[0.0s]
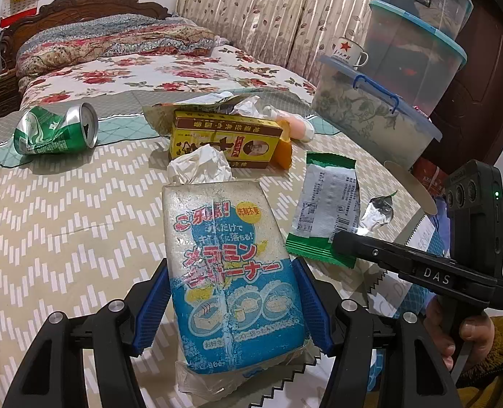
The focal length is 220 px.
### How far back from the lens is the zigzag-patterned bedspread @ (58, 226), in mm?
Around 130 mm.

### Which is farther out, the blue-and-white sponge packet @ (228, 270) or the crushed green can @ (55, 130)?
The crushed green can, by depth.

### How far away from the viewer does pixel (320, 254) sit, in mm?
Pixel (320, 254) sits about 186 mm away.

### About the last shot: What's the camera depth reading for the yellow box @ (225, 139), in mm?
Depth: 227 mm.

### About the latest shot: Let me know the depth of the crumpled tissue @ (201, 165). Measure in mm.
That's 171 mm.

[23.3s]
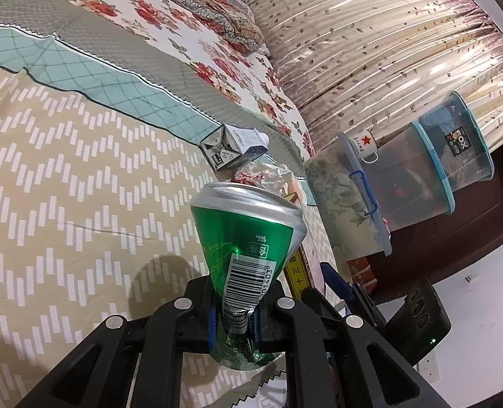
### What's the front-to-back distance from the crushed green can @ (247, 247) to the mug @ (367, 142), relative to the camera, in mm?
Around 601 mm, I think.

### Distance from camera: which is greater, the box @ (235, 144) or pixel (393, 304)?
Pixel (393, 304) is the more distant one.

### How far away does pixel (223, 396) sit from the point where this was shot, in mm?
The camera is 140 mm from pixel (223, 396).

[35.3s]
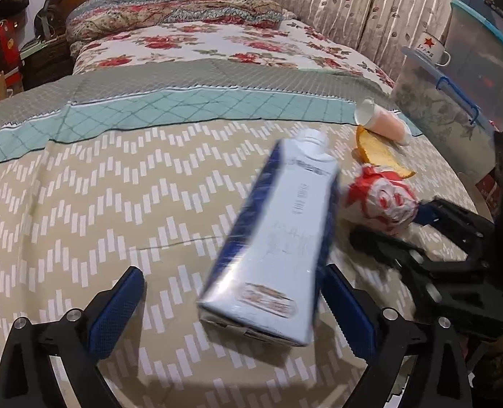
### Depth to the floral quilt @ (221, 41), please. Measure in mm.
691 mm.

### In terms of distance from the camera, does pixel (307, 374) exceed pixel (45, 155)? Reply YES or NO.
NO

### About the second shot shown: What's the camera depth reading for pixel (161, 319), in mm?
It's about 65 mm away.

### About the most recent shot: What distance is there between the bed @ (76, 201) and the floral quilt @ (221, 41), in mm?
Around 846 mm.

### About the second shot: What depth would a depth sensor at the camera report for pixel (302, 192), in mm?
Maybe 444 mm.

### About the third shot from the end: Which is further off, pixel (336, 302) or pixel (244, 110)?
Pixel (244, 110) lies farther out.

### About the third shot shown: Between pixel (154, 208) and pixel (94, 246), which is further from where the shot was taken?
Pixel (154, 208) is deeper.

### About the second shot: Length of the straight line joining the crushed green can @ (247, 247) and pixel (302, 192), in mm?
Roughly 382 mm.

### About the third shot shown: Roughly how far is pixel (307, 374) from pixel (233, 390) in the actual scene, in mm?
roughly 45 mm

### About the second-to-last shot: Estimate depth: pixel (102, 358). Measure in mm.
The camera is 43 mm from pixel (102, 358).

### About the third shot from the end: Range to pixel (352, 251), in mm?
Pixel (352, 251) sits about 169 mm away.

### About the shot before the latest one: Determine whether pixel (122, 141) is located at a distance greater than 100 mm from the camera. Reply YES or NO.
YES

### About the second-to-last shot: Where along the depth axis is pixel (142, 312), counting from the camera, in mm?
That's 126 mm.

